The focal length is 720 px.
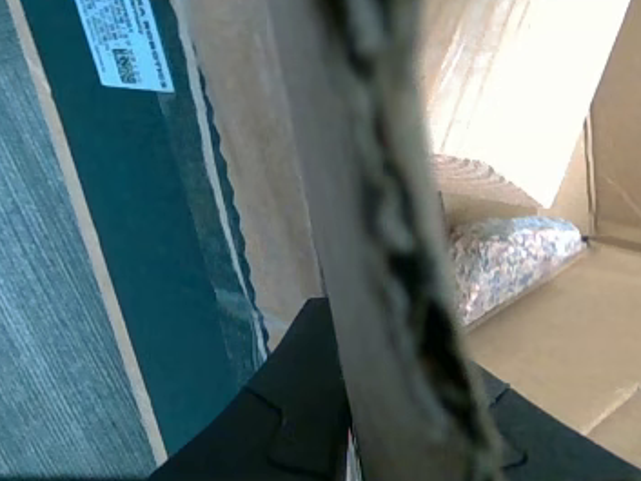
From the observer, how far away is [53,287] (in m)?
0.297

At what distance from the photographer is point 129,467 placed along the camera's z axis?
32.1 cm

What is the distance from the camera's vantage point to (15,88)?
282mm

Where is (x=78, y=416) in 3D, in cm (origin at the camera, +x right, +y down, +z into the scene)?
(-10.7, 7.8, 30.7)

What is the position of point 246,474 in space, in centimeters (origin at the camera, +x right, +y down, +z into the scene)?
(-0.6, 1.9, 5.6)

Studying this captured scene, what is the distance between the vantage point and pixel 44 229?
0.963 ft

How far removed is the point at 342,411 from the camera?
0.069 meters

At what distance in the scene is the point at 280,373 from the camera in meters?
0.076

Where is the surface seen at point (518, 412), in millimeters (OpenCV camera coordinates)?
(19, 17, 69)

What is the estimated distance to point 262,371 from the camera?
7.6 cm

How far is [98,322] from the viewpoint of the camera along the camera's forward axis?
30.9cm

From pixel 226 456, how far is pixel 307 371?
0.020m

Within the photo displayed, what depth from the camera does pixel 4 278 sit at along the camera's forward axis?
0.286m
